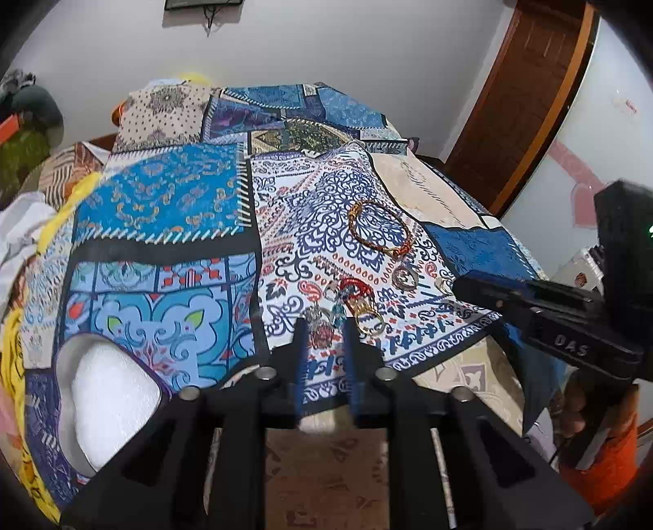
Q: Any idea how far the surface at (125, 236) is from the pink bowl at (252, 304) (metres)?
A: no pink bowl visible
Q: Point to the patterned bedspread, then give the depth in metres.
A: (172, 212), 0.23 m
